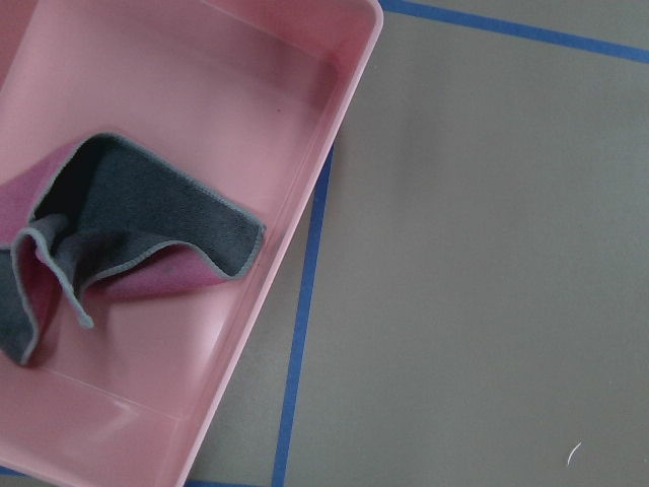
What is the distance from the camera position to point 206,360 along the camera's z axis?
37.1 centimetres

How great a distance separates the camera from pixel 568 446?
40.6 cm

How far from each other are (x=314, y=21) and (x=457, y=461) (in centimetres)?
36.5

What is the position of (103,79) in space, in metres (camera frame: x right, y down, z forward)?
(-0.166, -0.121, 0.350)

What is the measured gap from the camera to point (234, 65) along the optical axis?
35.7cm

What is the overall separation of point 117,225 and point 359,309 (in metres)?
0.200

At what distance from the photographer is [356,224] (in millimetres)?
376

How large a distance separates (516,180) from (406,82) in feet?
0.397

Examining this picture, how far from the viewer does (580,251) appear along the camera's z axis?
0.396 m

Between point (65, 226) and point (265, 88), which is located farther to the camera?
point (265, 88)

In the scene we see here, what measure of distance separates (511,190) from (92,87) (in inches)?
13.27

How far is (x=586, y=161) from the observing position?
0.391m

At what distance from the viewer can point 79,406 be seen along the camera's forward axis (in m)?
0.343

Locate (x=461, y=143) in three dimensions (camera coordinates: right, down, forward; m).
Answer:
(0.110, -0.080, 0.380)

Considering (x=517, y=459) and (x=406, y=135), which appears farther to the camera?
(x=517, y=459)

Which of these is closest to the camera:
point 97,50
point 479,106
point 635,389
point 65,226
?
point 65,226

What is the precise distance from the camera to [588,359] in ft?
1.322

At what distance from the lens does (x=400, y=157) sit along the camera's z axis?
376mm

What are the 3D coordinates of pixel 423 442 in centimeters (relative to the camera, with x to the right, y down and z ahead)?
(8.2, 16.9, 39.4)

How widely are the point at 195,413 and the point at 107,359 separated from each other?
0.272ft

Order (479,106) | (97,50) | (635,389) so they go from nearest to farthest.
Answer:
(97,50), (479,106), (635,389)

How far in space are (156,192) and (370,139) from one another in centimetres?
17.1
